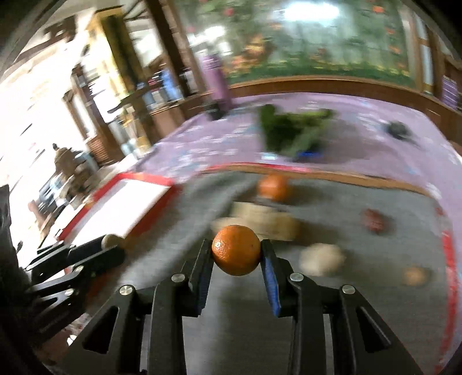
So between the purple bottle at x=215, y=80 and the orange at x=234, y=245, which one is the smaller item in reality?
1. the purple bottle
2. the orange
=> 2
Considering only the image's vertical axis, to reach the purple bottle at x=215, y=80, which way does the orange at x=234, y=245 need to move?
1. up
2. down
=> 1
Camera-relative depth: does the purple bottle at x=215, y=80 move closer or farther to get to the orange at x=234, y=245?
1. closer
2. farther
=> 1
